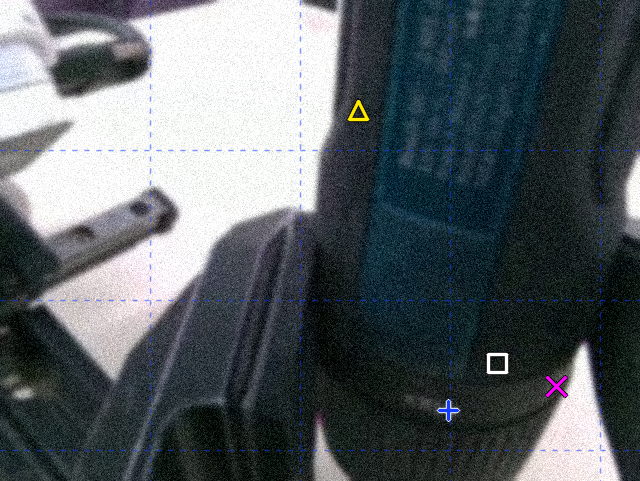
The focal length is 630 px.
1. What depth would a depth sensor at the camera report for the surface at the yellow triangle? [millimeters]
The depth is 65 mm.
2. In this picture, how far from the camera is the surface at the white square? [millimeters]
I'd say 74 mm.
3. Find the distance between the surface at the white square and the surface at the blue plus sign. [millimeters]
Roughly 10 mm in a straight line.
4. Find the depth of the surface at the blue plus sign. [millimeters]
That's 79 mm.
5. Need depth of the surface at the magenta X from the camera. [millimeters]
Estimated at 82 mm.
